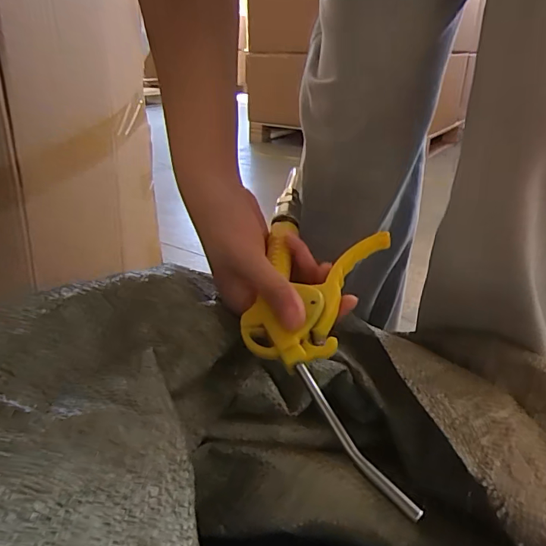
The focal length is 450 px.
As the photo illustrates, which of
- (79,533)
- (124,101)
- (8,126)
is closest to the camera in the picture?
(79,533)

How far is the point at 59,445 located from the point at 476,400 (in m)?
0.271

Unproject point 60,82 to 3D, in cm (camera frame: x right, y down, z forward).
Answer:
(-22.3, -20.1, 47.8)

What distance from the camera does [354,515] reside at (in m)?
0.297

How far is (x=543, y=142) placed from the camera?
0.261m

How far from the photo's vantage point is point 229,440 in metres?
0.296

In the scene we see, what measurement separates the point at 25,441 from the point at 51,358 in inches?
1.84

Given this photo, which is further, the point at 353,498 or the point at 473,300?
the point at 473,300

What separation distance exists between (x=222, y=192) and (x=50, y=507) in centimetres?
21.0

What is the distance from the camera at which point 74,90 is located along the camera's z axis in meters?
0.498

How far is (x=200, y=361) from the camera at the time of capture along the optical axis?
25.7cm

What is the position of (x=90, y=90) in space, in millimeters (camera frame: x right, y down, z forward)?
(-208, -208, 519)

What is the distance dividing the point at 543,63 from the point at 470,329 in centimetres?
18.9

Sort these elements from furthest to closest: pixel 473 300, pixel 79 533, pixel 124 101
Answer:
1. pixel 124 101
2. pixel 473 300
3. pixel 79 533

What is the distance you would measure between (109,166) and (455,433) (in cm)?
49.6

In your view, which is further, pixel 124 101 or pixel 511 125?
pixel 124 101

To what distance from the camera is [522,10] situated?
277mm

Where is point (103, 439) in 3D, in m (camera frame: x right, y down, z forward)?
(-0.060, 0.059, 0.162)

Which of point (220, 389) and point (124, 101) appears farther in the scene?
point (124, 101)

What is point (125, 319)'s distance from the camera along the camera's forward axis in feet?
0.765

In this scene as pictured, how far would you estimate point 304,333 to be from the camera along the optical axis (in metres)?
0.256

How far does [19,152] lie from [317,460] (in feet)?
1.285

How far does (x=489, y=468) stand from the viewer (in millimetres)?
292
